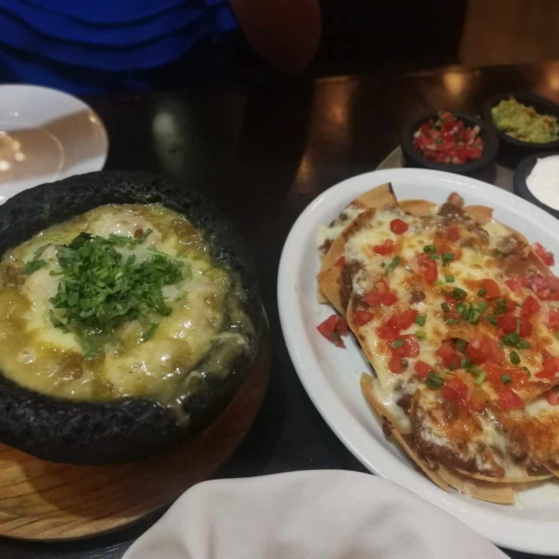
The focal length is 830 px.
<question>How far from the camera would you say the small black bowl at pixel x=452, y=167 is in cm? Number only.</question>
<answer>72.4</answer>
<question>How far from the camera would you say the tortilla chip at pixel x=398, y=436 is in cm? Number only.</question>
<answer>54.4</answer>
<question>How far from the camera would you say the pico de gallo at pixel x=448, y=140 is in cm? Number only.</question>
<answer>75.0</answer>
